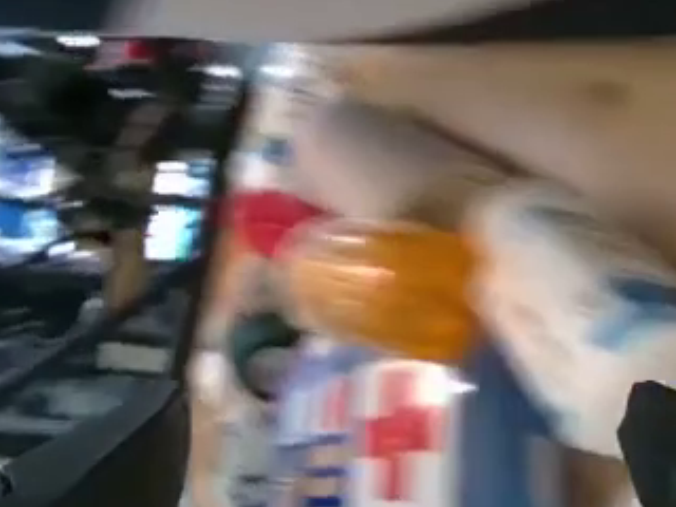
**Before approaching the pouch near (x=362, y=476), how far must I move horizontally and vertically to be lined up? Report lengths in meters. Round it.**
0.01 m to the left, 0.09 m down.

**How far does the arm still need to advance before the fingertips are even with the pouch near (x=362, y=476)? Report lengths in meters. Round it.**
0.11 m.

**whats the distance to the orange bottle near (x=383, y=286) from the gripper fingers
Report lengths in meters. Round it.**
0.10 m.

